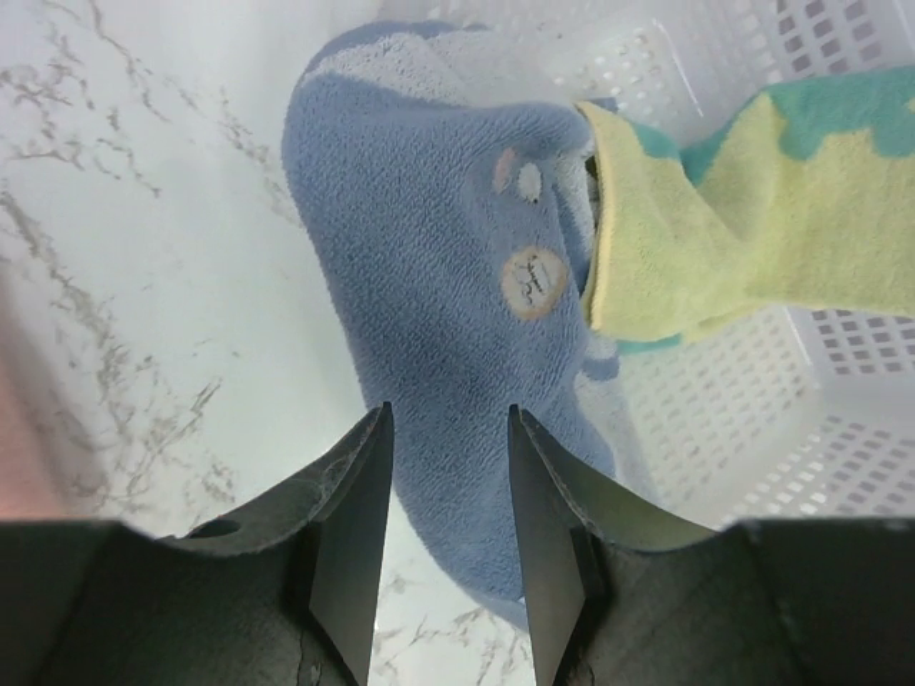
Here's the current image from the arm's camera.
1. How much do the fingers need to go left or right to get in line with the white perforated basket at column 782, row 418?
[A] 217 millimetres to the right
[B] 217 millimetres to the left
[A]
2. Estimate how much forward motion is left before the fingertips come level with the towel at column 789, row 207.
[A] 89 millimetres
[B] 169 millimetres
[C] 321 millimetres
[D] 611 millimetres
[B]
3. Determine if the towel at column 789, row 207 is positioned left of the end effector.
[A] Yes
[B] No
[B]
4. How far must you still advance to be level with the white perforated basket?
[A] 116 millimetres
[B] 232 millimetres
[A]
